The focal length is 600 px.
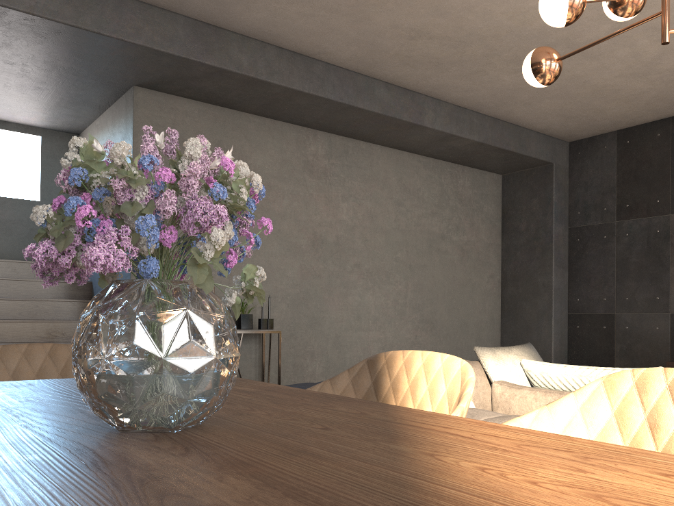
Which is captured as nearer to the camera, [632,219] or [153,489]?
[153,489]

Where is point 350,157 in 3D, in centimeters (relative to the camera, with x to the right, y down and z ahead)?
(13, -96, 625)

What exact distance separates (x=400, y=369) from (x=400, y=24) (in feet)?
11.7

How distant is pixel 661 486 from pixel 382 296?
19.2 feet

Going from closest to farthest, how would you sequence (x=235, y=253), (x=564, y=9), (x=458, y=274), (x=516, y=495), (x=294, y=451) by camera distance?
(x=516, y=495) → (x=294, y=451) → (x=235, y=253) → (x=564, y=9) → (x=458, y=274)

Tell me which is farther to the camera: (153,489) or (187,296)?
(187,296)

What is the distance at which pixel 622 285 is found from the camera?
6.61 metres

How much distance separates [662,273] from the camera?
20.6 ft

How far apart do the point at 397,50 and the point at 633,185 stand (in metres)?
3.32

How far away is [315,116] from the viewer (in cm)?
564

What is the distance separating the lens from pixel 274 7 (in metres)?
4.34

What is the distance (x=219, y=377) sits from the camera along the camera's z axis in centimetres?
75

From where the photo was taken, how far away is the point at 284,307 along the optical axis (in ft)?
18.5

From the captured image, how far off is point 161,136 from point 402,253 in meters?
5.92

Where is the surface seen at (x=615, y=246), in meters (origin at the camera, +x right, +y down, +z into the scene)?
(3.09, -0.07, 6.73)

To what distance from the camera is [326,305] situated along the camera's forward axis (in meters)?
5.92

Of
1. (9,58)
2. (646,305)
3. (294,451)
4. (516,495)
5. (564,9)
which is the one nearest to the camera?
(516,495)

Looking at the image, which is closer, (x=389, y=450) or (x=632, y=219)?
(x=389, y=450)

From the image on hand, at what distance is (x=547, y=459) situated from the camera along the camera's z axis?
2.04ft

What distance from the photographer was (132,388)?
70 cm

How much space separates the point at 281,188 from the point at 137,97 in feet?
4.76

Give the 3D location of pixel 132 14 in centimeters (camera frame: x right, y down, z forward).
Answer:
(-137, -159, 425)

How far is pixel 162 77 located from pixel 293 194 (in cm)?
157
